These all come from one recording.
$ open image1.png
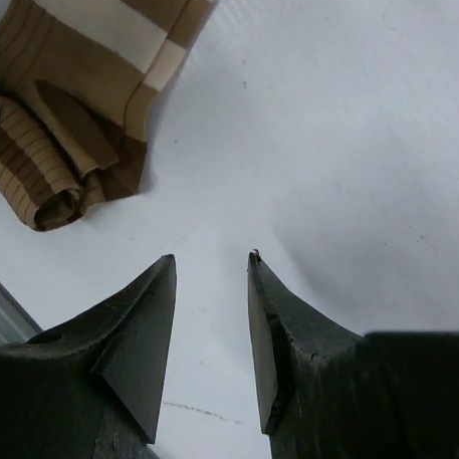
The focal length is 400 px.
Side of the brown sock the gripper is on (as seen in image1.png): right
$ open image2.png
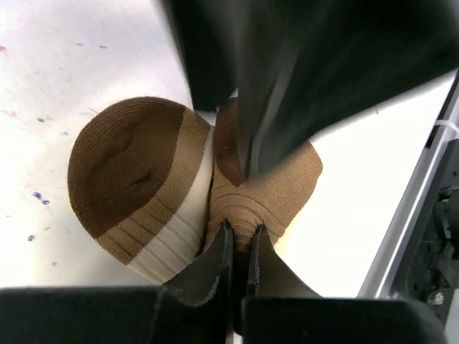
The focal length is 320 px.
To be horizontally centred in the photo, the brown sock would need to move right.
